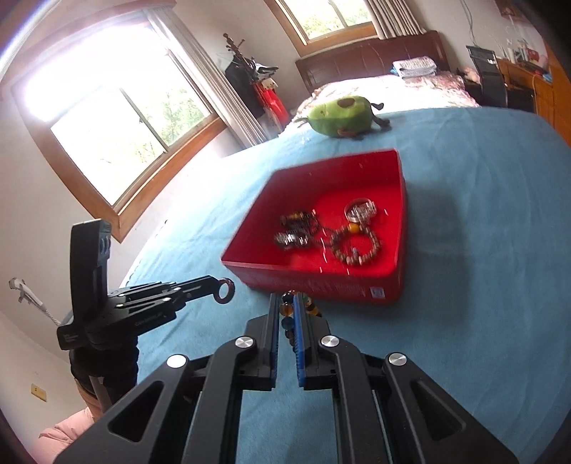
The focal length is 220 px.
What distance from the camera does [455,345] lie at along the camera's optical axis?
158mm

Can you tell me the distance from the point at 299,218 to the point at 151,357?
424 mm

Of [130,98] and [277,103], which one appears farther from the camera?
[277,103]

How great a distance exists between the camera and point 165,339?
369 mm

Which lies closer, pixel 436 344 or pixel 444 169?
pixel 436 344

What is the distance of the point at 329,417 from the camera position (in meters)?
0.177

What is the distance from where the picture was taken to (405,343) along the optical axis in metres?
0.191

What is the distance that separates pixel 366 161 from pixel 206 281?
0.309 meters

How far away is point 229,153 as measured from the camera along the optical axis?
195.5 cm

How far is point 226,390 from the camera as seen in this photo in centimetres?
5.2

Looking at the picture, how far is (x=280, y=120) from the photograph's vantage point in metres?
2.178

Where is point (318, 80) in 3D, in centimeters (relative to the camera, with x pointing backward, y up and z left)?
(-213.5, 201.7, -41.0)

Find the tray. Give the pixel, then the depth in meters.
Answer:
(314, 281), 0.249 meters

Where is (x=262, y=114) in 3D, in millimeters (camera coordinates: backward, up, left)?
(-2170, 1464, 257)

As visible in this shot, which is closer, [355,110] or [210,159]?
[355,110]

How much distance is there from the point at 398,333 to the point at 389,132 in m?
0.471

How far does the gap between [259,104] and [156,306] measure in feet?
8.366

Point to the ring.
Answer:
(224, 291)

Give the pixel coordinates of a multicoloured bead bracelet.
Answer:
[286,310]

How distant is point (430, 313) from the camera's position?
7.72 inches
